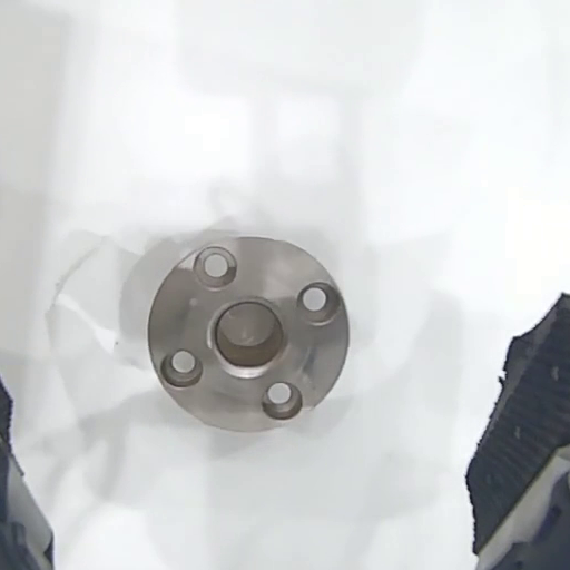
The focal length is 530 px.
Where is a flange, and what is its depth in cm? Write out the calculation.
Pixel: (251, 331)
Endpoints: (148, 334), (347, 334)
Size in pixels = 347 − 148 = 199 px
Real size ≈ 5.5 cm
Depth = focal length × real size ÷ size in pixels = 530 × 5.5 ÷ 199 = 14.6 cm
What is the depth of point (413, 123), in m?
0.16
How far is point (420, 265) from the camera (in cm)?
16.9
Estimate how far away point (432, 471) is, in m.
0.18
